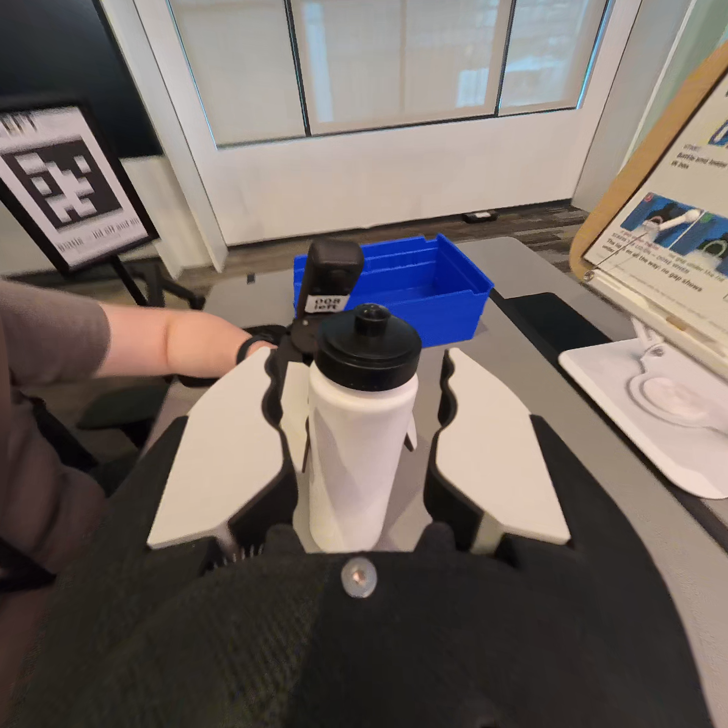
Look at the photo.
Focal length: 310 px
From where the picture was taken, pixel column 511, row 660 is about 1.6 in away.
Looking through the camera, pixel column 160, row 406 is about 23.4 in away.
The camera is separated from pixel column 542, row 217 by 112.1 in.
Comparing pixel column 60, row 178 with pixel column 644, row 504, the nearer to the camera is pixel column 644, row 504.
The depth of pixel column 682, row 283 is 11.2 in.
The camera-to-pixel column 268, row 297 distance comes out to 26.2 in.
